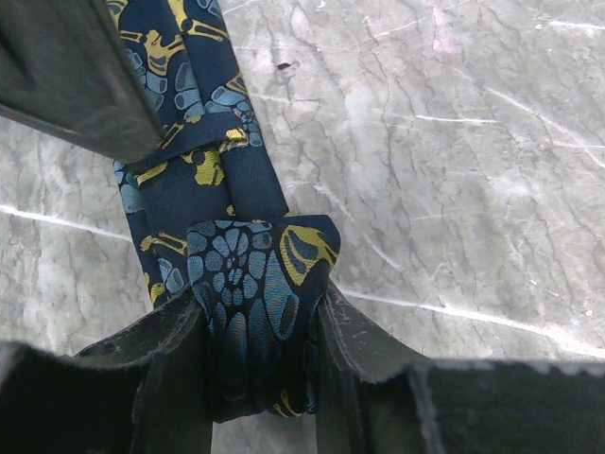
> For this image, determine the depth of the point at x=164, y=187. Report lengths in m. Format: JSON
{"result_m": 0.159}
> Quick one: depth of the point at x=199, y=88? Report lengths in m. Format: JSON
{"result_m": 0.169}
> depth from camera for the point at x=55, y=43
Report lengths in m. Format: JSON
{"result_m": 0.105}
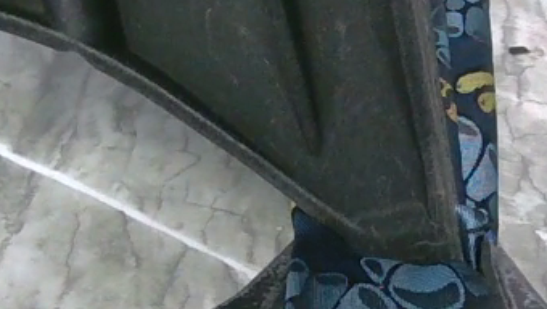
> For this image, determine the depth of the point at x=0, y=171. Report lengths in m. Format: JSON
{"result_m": 0.191}
> Quick one: depth of the point at x=403, y=295? Report lengths in m. Format: JSON
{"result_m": 0.112}
> depth from camera for the point at x=145, y=284
Report lengths in m. Format: JSON
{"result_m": 0.163}
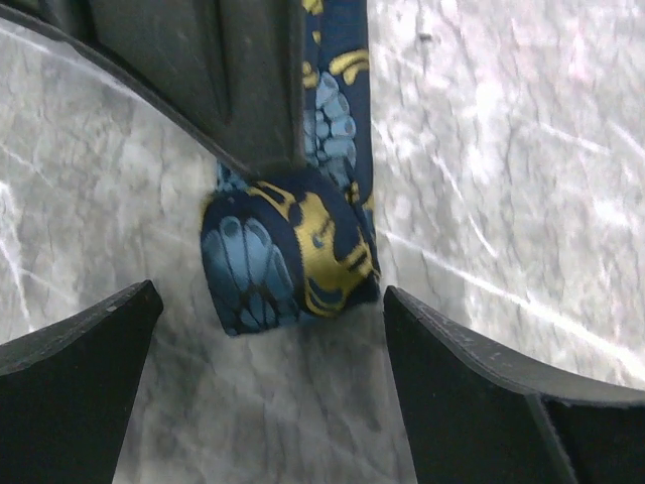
> For this image, determine the depth of the point at x=466, y=102. Report lengths in m. Format: JSON
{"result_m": 0.189}
> Quick one: depth of the point at x=274, y=182? Report lengths in m. Format: JSON
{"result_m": 0.132}
> depth from camera for the point at x=622, y=193
Report lengths in m. Format: JSON
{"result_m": 0.185}
